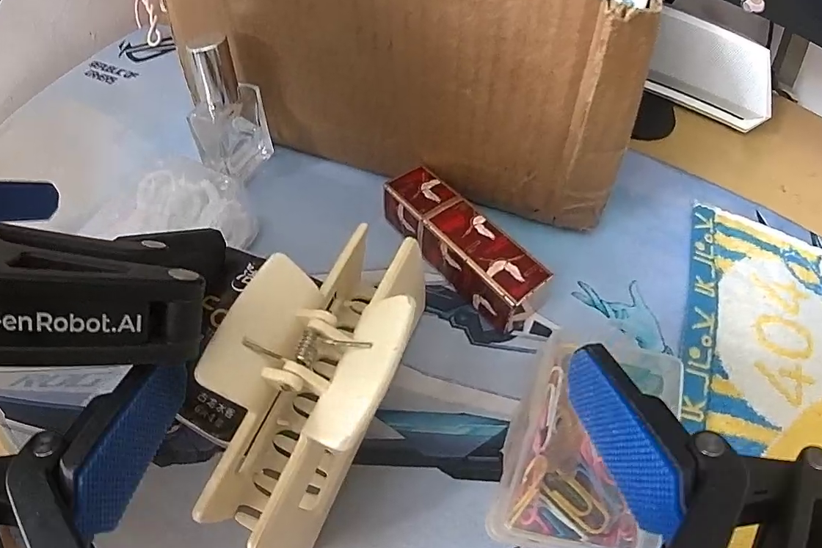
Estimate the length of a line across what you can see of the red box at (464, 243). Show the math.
Physical span ≈ 2.7 cm
Opposite edges: (440, 271), (486, 218)
Span in the image = sqrt((486 - 440)^2 + (271 - 218)^2) = 70 px
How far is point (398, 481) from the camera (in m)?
0.124
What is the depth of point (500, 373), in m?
0.148
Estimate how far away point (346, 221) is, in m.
0.199
